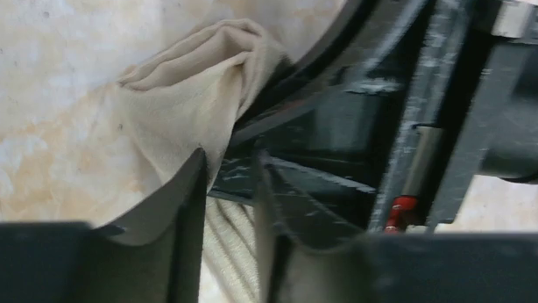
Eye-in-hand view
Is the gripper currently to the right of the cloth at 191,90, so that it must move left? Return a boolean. True
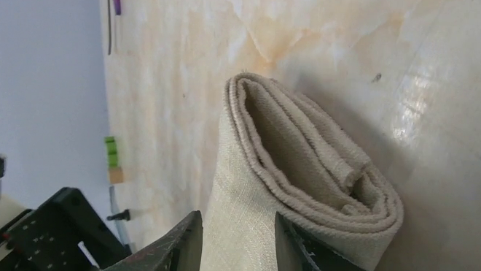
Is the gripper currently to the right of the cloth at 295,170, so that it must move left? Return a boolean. False
